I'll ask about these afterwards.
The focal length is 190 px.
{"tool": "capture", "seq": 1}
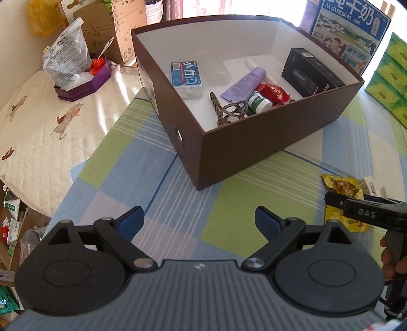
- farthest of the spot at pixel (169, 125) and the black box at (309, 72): the black box at (309, 72)
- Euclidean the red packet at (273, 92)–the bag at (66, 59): 95 centimeters
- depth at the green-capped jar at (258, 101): 29 centimeters
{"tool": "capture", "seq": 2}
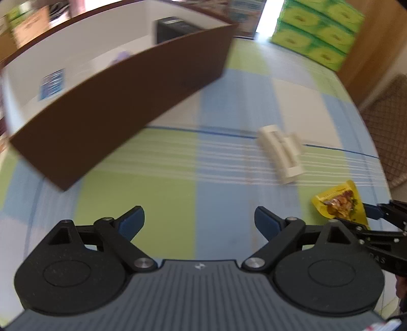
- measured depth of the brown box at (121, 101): 19 centimeters
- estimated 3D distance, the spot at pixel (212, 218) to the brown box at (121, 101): 17 centimeters
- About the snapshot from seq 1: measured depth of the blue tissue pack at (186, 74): 31 centimeters
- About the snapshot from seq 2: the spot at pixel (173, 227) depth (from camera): 20 centimeters
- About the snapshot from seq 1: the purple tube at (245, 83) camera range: 32 centimeters
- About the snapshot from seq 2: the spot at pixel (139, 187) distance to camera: 22 centimeters
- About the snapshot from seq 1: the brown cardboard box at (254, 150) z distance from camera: 21 centimeters
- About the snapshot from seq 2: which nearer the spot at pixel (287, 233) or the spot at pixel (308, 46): the spot at pixel (287, 233)
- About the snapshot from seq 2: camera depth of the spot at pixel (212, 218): 21 centimeters
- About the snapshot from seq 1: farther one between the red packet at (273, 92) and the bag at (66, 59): the bag
